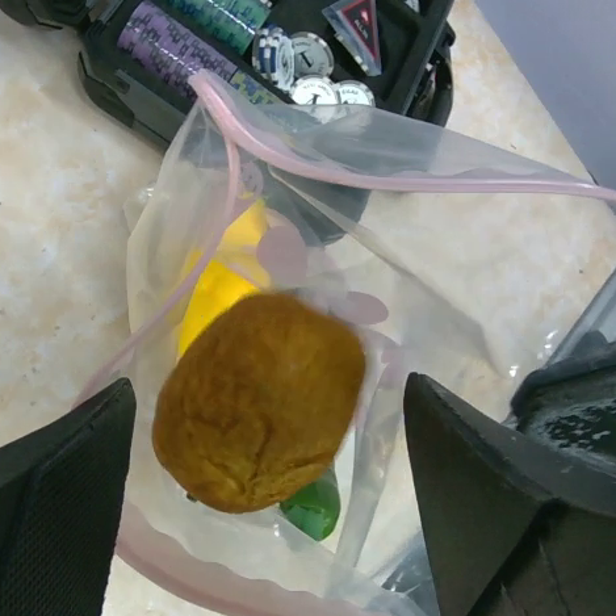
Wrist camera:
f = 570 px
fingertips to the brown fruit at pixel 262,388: 0.7 inches
